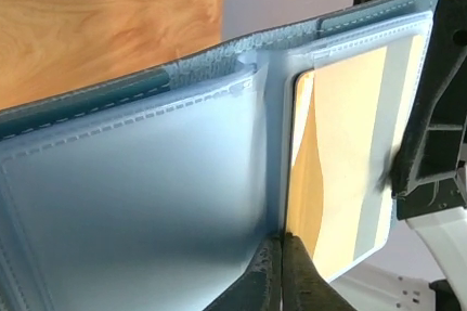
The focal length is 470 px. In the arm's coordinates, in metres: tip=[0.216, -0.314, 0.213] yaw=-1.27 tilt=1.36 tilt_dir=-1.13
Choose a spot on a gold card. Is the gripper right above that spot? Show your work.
Gold card: at (357, 93)
Going straight down, the gripper lands: left of the image
Error right in the image ≈ 0.023 m
Error up in the image ≈ 0.043 m
Image right, in the arm's axes = (cos(yaw), sin(yaw)) = (cos(-1.27), sin(-1.27)) = (0.296, -0.955)
Image up, in the arm's axes = (-sin(yaw), cos(yaw)) = (0.955, 0.296)
Move = error right * image right + error up * image up = 0.023 * (0.296, -0.955) + 0.043 * (0.955, 0.296) = (0.048, -0.009) m
Target = tip + move = (0.216, -0.314) + (0.048, -0.009) = (0.264, -0.323) m
Length of the move = sqrt(0.048^2 + (-0.009)^2) = 0.049 m
Lined up (within 0.02 m)? 0.049 >= 0.02, so no
